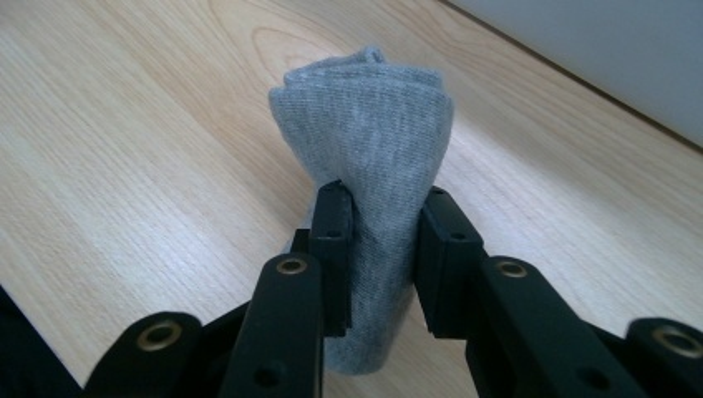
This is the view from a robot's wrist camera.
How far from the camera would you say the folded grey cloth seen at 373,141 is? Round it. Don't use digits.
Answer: eight centimetres
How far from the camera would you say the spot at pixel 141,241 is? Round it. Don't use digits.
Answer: thirteen centimetres
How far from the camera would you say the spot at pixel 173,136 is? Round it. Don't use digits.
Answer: fifteen centimetres
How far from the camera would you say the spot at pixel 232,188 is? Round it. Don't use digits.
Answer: fourteen centimetres
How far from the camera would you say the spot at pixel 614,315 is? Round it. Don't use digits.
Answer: twelve centimetres
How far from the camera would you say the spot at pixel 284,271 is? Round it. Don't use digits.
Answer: seven centimetres
